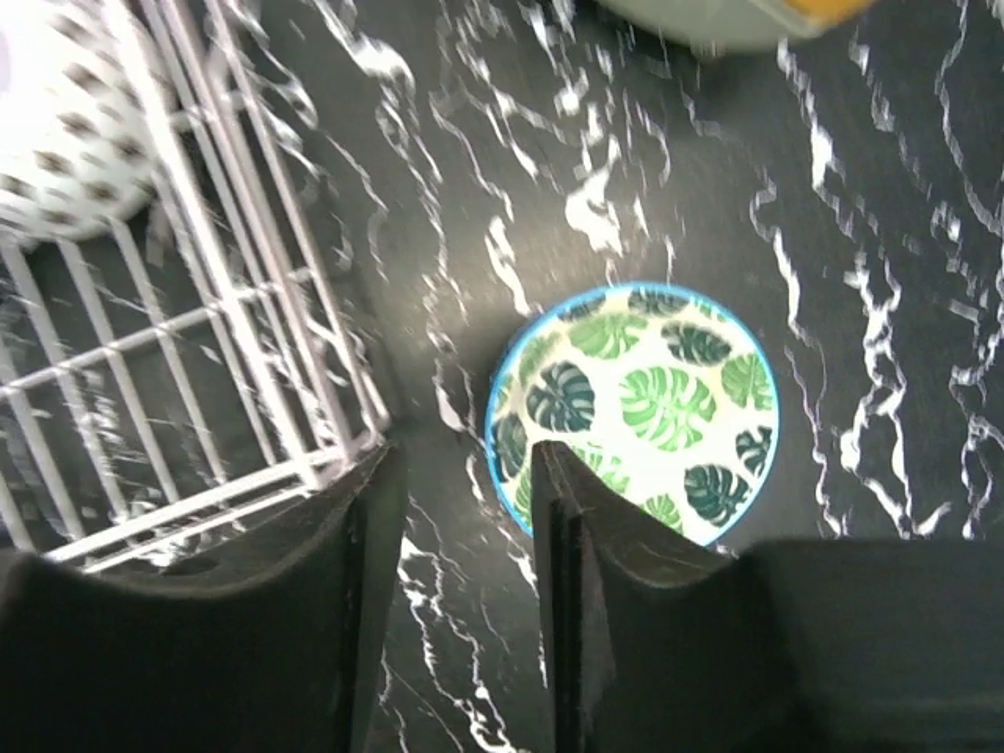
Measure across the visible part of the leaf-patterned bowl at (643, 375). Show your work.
True size ≈ 12.0 cm
Edges: (490, 400), (778, 421)
Size in the image = sqrt((778 - 490)^2 + (421 - 400)^2) = 289 px
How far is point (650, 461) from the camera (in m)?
0.293
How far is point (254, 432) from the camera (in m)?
0.341
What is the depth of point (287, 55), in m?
0.321
